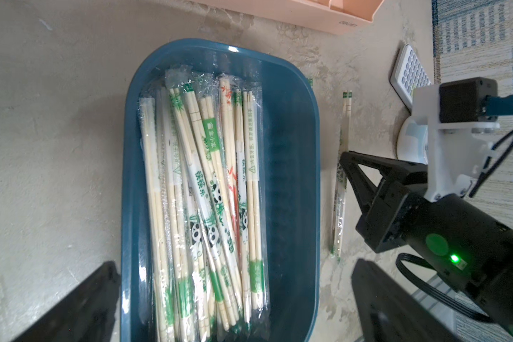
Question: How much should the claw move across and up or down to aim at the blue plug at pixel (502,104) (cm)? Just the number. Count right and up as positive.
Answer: (20.0, 2.7)

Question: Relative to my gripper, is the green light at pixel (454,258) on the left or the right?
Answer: right

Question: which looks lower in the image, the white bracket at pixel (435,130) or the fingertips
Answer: the fingertips

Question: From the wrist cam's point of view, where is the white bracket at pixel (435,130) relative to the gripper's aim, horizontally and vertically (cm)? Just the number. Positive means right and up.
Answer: (16.2, 0.4)

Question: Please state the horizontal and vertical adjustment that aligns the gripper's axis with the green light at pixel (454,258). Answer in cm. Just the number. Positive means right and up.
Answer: (16.3, -7.0)

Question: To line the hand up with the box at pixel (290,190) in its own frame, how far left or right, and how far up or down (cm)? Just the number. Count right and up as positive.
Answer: (5.0, -6.4)

